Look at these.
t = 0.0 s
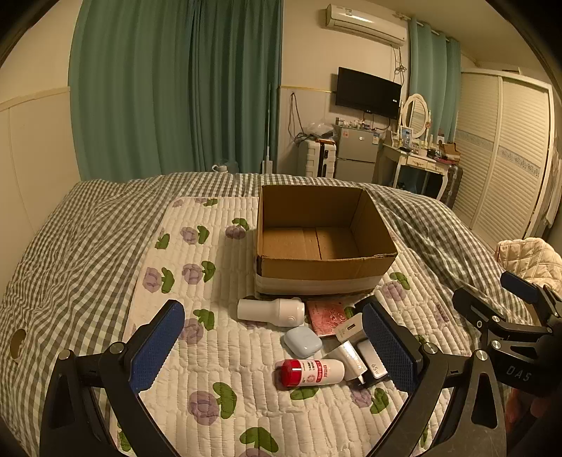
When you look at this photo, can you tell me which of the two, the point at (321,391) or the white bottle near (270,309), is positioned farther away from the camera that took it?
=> white bottle near (270,309)
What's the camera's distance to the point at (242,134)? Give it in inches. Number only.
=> 80.8
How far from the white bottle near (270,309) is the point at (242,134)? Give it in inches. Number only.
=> 84.7
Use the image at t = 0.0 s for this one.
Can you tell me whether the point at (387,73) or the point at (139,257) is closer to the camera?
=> point at (139,257)
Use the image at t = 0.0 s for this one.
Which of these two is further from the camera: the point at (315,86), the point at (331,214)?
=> point at (315,86)
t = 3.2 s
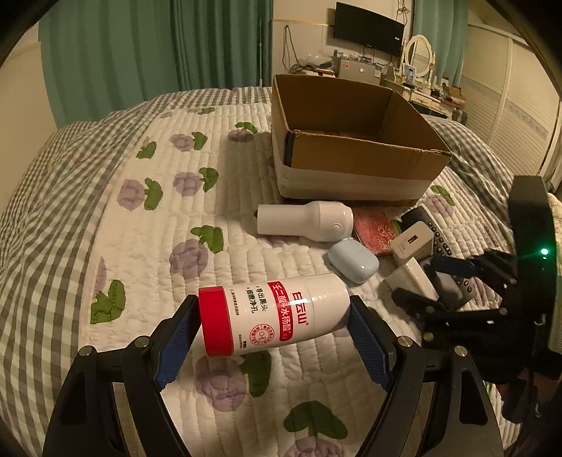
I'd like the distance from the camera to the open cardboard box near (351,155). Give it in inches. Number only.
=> 7.4
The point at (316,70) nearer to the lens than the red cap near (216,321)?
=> Nope
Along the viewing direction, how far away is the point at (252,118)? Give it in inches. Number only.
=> 14.8
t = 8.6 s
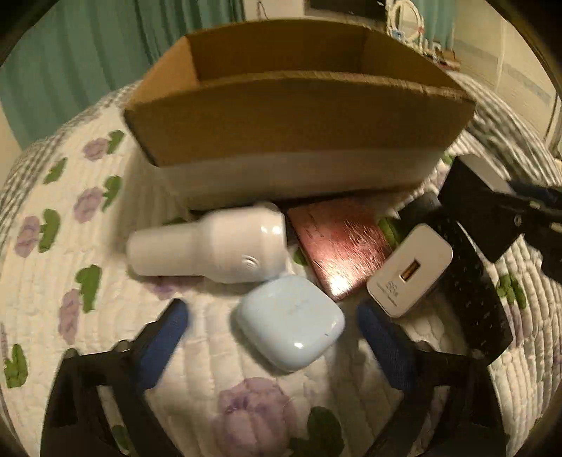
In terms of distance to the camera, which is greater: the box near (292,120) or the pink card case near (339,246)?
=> pink card case
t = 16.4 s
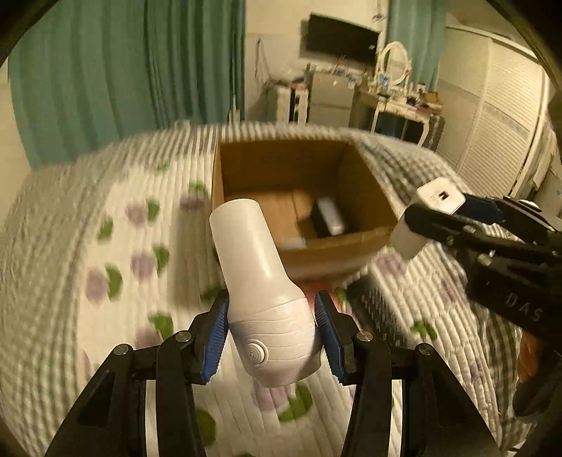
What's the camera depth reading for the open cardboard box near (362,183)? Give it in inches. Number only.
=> 12.0
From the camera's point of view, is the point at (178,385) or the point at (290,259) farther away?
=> point at (290,259)
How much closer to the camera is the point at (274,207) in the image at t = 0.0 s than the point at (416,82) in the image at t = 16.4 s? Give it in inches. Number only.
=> 41.7
